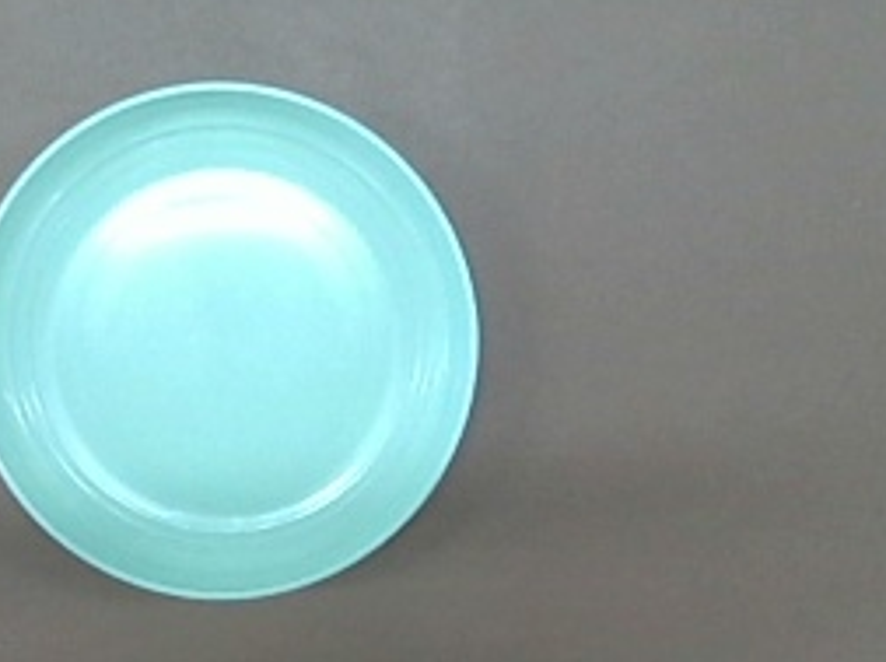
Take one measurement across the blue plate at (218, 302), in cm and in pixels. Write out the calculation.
True size ≈ 19.6 cm
Edge pixels: (222, 85), (222, 597)
Size in the image = 597 - 85 = 512 px
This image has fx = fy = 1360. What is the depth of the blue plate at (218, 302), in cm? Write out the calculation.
Distance = focal length · true size / size in the image = 1360 · 19.6 / 512 = 52.1 cm
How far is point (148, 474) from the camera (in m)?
0.55
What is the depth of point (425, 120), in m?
0.53
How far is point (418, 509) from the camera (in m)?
0.56
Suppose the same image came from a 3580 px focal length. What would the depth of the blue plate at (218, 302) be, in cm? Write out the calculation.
Distance = focal length · true size / size in the image = 3580 · 19.6 / 512 = 137.0 cm
